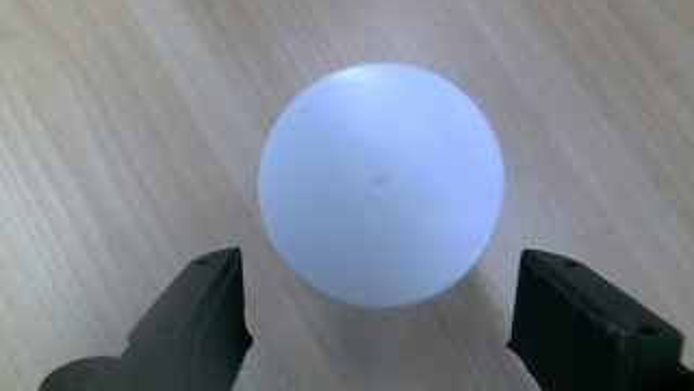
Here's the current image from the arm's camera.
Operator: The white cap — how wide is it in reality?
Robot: 0.040m
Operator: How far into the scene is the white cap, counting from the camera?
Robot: 0.078m
